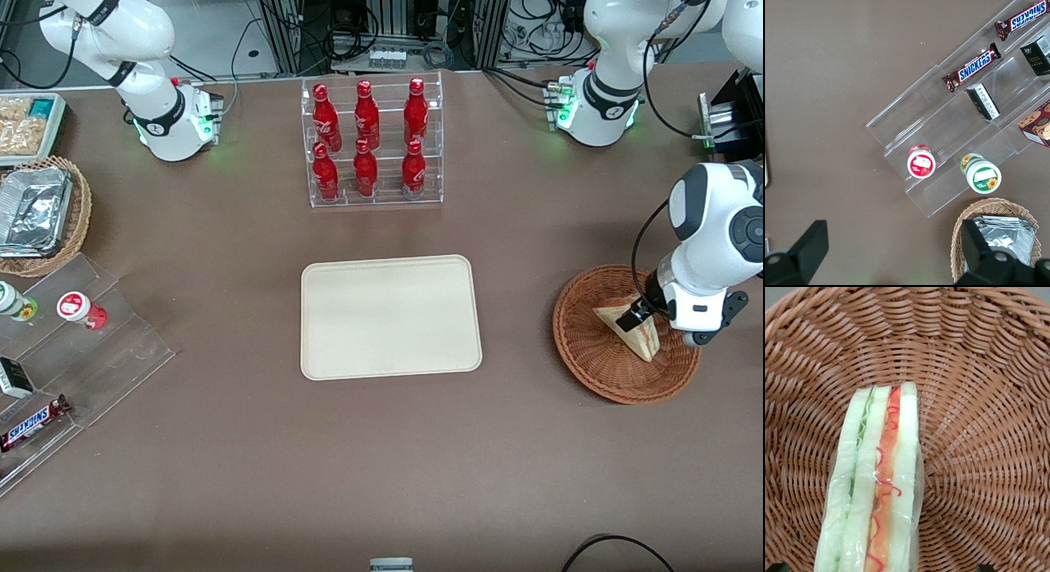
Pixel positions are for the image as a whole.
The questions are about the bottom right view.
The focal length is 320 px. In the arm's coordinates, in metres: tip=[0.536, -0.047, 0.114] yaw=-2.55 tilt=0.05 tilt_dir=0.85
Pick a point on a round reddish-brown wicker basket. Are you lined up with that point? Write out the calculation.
Round reddish-brown wicker basket: pixel (1037, 471)
Where the gripper would land: (885, 569)
Gap right in the picture: about 0.111 m
Gap up in the picture: about 0.030 m
Picture right, in the arm's axes = (cos(yaw), sin(yaw)) = (cos(-2.55), sin(-2.55)) = (-0.830, -0.558)
Picture up, in the arm's axes = (-sin(yaw), cos(yaw)) = (0.558, -0.830)
Move = gap right * picture right + gap up * picture up = 0.111 * (-0.830, -0.558) + 0.030 * (0.558, -0.830) = (-0.075, -0.087) m
Goal = tip + move = (0.536, -0.047) + (-0.075, -0.087) = (0.461, -0.134) m
Distance to move = sqrt((-0.075)^2 + (-0.087)^2) = 0.115 m
Lined up (within 0.02 m)? 0.115 >= 0.02, so no
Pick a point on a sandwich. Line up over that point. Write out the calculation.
Sandwich: pixel (869, 504)
Where the gripper would land: (885, 569)
Gap right in the picture: about -0.009 m
Gap up in the picture: about 0.031 m
Picture right, in the arm's axes = (cos(yaw), sin(yaw)) = (cos(-2.55), sin(-2.55)) = (-0.830, -0.558)
Picture up, in the arm's axes = (-sin(yaw), cos(yaw)) = (0.558, -0.830)
Move = gap right * picture right + gap up * picture up = -0.009 * (-0.830, -0.558) + 0.031 * (0.558, -0.830) = (0.025, -0.021) m
Goal = tip + move = (0.536, -0.047) + (0.025, -0.021) = (0.561, -0.068) m
Distance to move = sqrt(0.025^2 + (-0.021)^2) = 0.033 m
Lined up before moving (within 0.02 m)? 0.033 >= 0.02, so no
